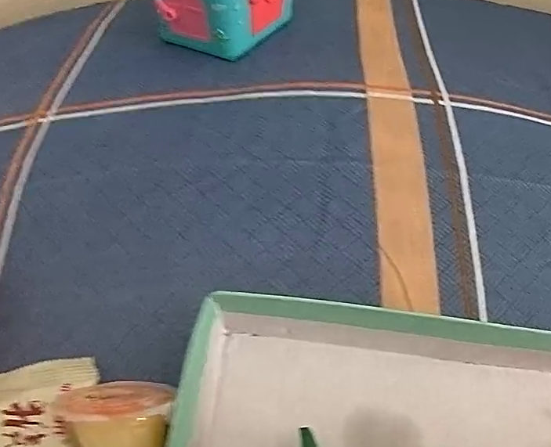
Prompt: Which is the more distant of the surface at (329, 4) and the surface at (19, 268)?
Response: The surface at (329, 4).

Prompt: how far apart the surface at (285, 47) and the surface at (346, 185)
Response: About 12.7 centimeters.

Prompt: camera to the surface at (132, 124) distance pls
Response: About 26.4 centimeters.

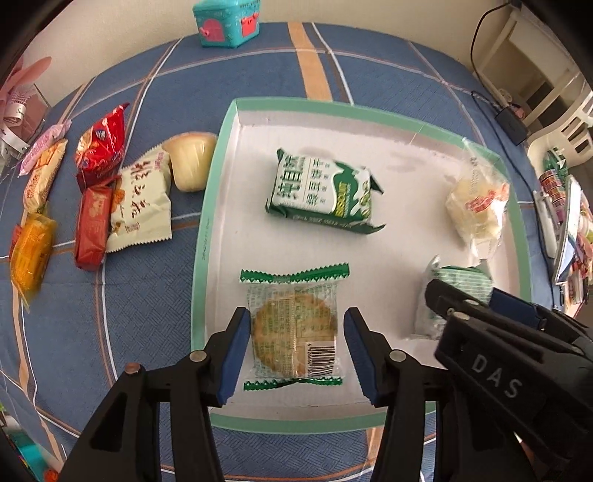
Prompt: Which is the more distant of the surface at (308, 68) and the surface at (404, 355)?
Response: The surface at (308, 68).

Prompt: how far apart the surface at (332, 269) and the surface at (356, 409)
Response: About 10.1 centimeters.

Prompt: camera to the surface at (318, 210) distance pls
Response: About 13.2 centimeters.

